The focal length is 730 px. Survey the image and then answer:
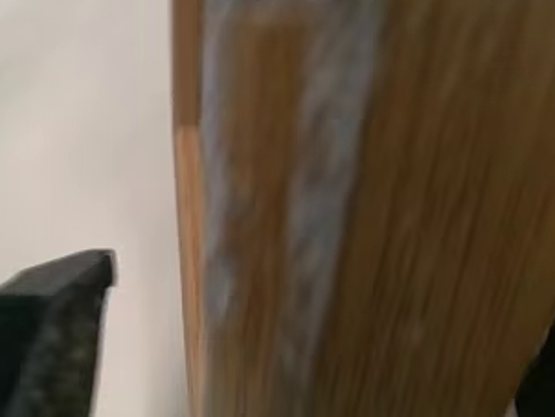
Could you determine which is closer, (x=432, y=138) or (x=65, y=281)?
(x=432, y=138)

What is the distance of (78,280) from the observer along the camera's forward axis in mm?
83

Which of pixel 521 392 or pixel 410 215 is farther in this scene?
pixel 521 392

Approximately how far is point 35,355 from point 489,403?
0.143 feet

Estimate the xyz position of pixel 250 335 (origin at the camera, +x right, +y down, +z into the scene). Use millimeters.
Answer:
(-2, 11, 64)

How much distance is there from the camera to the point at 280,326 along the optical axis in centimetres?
6.3

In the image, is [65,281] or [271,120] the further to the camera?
[65,281]

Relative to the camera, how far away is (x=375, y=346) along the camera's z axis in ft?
0.21

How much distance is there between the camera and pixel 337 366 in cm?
6.4

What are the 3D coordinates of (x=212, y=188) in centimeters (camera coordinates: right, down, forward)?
(-0.6, -0.2, 6.3)

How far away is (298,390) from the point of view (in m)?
0.07

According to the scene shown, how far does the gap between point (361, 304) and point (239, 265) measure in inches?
0.42

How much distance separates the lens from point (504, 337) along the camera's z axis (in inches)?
2.57

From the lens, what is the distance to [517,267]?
0.06 metres

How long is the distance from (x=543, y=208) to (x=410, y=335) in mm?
15

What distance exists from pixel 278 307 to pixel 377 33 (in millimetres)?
24

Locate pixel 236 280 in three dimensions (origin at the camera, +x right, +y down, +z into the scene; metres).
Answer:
(-0.004, 0.006, 0.063)

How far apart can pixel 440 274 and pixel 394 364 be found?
10 mm

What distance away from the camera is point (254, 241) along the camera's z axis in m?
0.06

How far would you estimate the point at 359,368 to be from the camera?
6.4 cm
